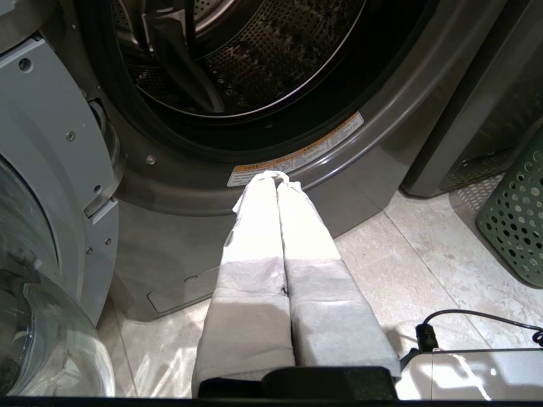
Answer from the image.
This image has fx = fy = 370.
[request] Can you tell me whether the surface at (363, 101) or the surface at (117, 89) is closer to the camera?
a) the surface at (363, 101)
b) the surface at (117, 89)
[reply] b) the surface at (117, 89)
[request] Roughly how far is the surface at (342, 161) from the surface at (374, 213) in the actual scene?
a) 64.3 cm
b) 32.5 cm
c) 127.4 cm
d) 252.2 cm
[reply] b) 32.5 cm
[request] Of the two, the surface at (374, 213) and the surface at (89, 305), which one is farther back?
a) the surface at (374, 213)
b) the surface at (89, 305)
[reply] a) the surface at (374, 213)
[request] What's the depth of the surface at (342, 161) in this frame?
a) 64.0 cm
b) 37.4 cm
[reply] a) 64.0 cm
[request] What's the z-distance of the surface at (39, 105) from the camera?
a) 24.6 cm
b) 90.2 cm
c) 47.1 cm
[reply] a) 24.6 cm
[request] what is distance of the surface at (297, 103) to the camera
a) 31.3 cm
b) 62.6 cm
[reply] b) 62.6 cm
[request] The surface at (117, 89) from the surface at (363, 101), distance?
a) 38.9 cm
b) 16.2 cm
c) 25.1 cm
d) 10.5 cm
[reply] a) 38.9 cm
